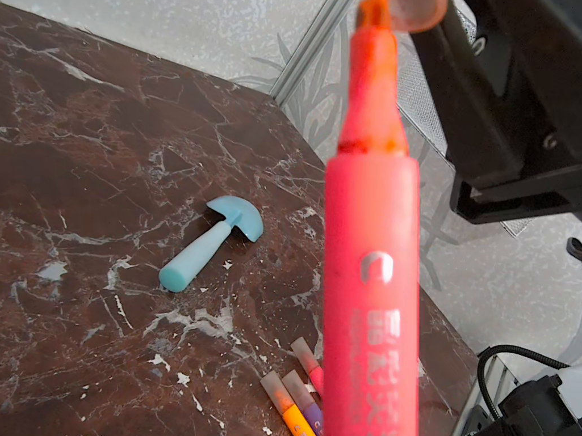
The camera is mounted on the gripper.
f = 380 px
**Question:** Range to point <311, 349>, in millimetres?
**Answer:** 427 millimetres

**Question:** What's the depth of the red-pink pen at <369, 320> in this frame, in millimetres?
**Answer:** 54 millimetres

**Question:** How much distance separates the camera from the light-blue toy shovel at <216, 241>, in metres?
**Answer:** 0.428 metres

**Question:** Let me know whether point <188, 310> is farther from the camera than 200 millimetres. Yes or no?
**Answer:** yes

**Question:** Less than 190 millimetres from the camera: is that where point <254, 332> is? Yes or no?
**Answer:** no

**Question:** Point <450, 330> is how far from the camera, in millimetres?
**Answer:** 652 millimetres

